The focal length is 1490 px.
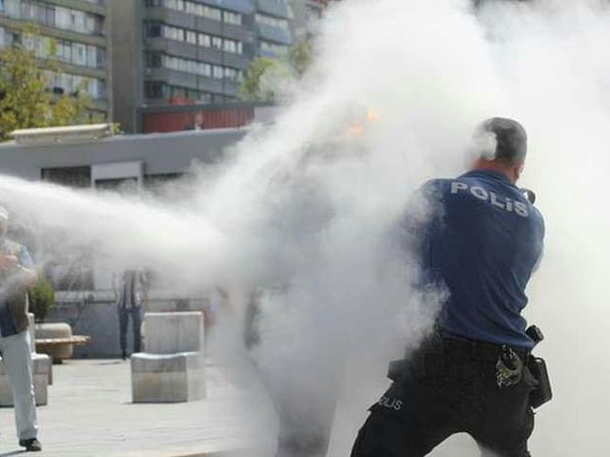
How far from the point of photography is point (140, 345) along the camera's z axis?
24201 mm

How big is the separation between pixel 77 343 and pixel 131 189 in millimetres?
2717

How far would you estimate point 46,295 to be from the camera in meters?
23.7

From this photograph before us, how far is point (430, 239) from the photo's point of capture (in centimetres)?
589

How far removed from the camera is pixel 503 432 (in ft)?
18.5

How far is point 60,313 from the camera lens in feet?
85.3

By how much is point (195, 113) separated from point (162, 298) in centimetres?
4916

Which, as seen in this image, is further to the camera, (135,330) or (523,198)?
(135,330)

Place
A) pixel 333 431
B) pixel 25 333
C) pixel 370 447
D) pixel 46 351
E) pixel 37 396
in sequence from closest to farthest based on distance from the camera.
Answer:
pixel 370 447
pixel 333 431
pixel 25 333
pixel 37 396
pixel 46 351

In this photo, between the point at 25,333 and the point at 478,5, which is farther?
the point at 25,333

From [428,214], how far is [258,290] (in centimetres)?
134

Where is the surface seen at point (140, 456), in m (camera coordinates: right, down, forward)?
(-1.02, 1.41, 9.24)

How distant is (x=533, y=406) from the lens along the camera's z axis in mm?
5840

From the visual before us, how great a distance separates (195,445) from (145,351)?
4.98 metres

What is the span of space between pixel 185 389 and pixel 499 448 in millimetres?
8835

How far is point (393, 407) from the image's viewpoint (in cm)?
557

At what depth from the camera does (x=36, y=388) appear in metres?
14.0

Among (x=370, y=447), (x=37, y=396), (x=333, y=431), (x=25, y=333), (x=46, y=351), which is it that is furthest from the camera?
(x=46, y=351)

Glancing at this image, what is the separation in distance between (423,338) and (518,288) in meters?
0.43

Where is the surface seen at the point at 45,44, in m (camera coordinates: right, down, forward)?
(-10.91, -7.74, 62.90)

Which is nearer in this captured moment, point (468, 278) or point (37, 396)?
point (468, 278)

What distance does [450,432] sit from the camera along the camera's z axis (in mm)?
5571

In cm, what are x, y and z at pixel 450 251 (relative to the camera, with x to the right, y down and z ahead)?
(56, 9, 578)
